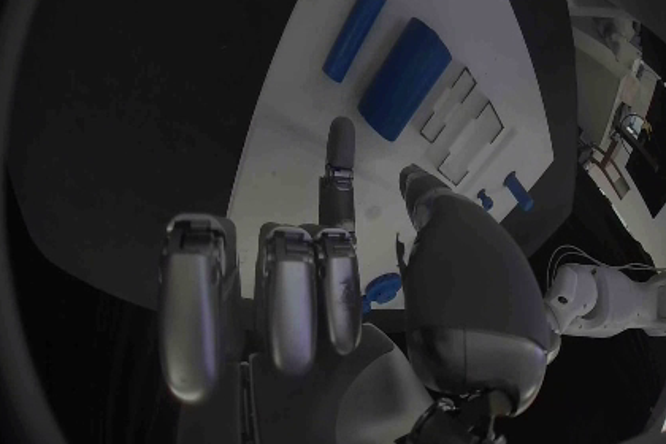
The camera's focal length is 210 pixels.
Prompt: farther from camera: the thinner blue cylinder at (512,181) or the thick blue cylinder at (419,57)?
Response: The thinner blue cylinder.

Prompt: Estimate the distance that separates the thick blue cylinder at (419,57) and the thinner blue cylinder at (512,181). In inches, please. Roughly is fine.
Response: Roughly 8 inches in a straight line.

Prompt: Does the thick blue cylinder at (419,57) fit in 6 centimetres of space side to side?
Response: Yes.

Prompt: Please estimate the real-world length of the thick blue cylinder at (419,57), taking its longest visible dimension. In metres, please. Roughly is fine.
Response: Somewhere around 0.06 metres.

